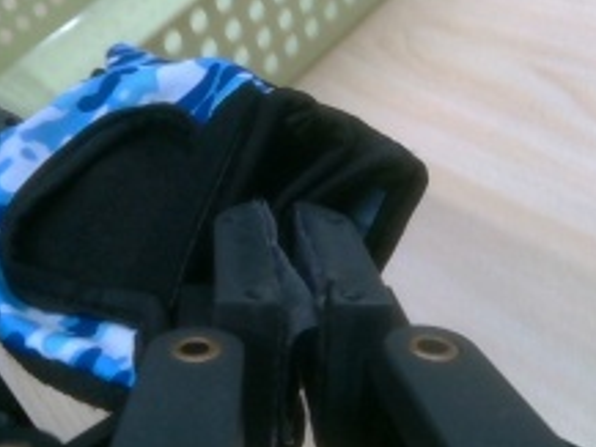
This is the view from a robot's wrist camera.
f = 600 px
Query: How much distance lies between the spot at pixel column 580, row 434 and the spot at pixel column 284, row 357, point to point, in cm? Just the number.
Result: 14.9
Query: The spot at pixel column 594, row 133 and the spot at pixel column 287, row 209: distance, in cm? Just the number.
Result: 19.3
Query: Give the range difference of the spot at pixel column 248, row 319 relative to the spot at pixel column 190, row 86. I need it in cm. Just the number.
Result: -5.6
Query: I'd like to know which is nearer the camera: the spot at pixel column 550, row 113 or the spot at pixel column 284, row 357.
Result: spot at pixel column 284, row 357
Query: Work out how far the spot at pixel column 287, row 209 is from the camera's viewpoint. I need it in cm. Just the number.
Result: 11.0
